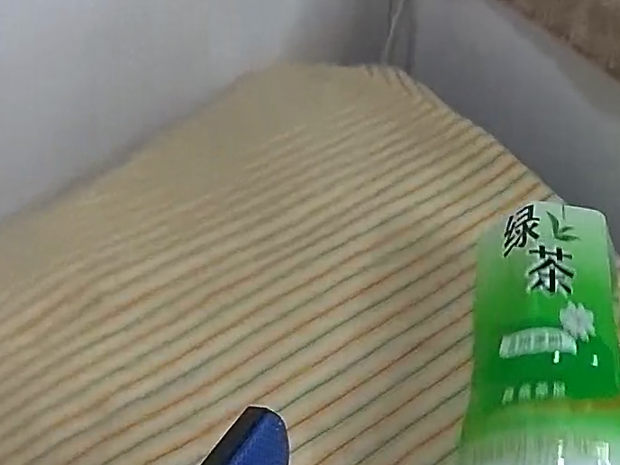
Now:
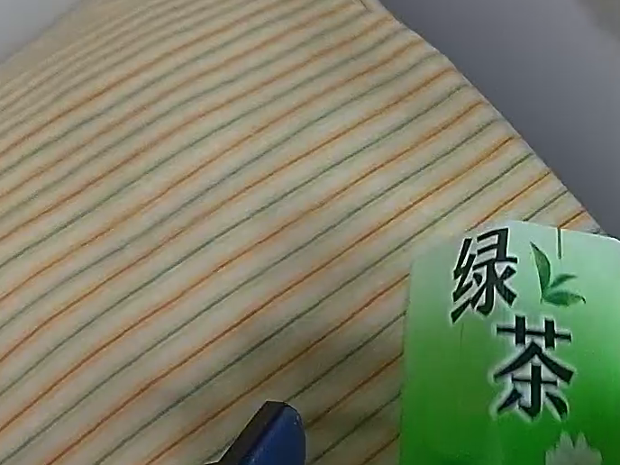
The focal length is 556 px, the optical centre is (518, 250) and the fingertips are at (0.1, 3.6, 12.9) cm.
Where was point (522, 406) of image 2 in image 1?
[544, 287]
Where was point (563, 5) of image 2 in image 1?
[568, 94]
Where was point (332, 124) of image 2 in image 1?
[421, 177]
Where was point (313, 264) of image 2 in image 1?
[413, 257]
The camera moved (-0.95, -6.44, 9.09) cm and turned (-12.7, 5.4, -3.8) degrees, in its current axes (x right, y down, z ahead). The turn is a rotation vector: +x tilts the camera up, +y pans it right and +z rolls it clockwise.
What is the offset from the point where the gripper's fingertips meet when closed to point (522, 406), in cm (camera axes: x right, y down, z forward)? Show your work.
In image 1: (544, 287)
Lens distortion: small
Corrected for the turn = (544, 287) rotated by (12.7, -5.4, 3.8) degrees = (493, 163)
Parallax in y = 163 - 406 = -243 px
Pixels from centre = 163 - 250 = -87 px
Depth = (focal length * move down - pixels from centre * move ahead) / parallax = (556 * (-6.44) - (-87) * 9.09) / (-243) = (-3580.64 - (-790.83)) / (-243) = -2789.81 / (-243) = 11.5 cm
Right of the camera = (x - centre x) * depth / focal length = (522 - 518) * 11.5 / 556 = 0.1 cm
Down from the camera = (y - centre y) * depth / focal length = (406 - 250) * 11.5 / 556 = 3.2 cm
From the fingertips = (right, down, depth) - fingertips = (0.1, 3.2, 11.5) - (0.1, 3.6, 12.9) = (0.0, -0.4, -1.4) cm
Between the fingers? yes
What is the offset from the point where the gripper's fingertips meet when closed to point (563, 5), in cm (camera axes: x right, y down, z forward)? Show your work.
In image 1: (568, 94)
Lens distortion: too large to triangulate
Estimated depth ≈ 22.1 cm
Right of the camera ≈ 2.0 cm
Down from the camera ≈ -10.5 cm
From the fingertips = (right, down, depth) - fingertips = (2.0, -10.5, 22.1) - (0.1, 3.6, 12.9) = (1.9, -14.1, 9.2) cm
Between the fingers? no
